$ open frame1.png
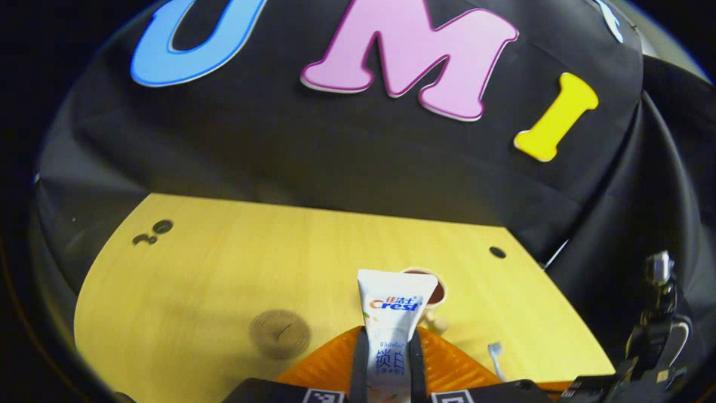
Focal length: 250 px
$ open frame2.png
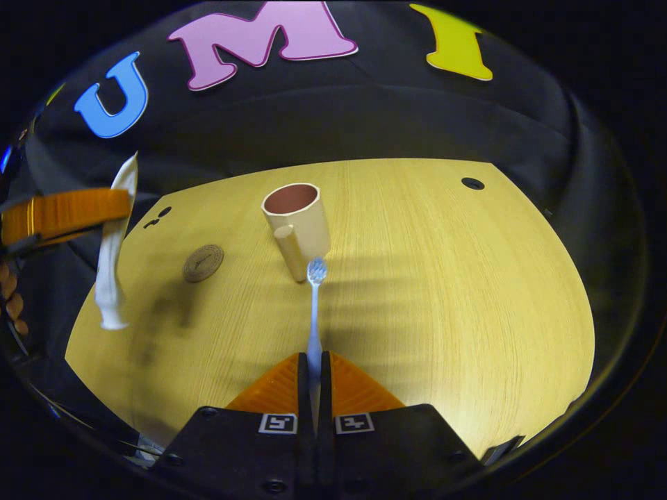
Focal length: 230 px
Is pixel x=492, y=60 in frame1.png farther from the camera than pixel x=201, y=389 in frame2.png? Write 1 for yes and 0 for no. 1
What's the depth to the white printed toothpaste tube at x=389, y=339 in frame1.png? 4.3 inches
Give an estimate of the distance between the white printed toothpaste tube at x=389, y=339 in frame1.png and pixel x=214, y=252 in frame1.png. 17.2 inches
